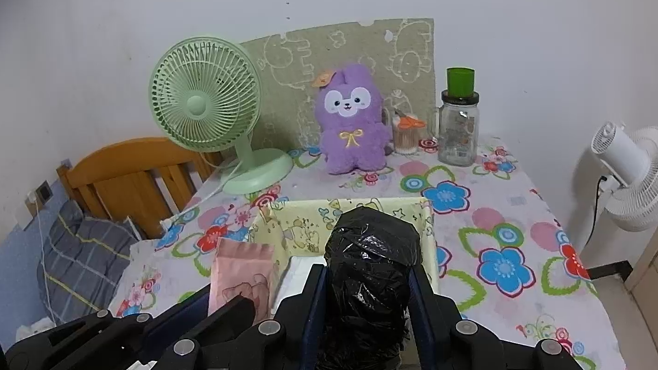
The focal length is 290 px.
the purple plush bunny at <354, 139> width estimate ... 123 millimetres
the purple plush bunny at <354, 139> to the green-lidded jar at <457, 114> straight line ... 197 millimetres
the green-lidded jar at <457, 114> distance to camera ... 483 millimetres
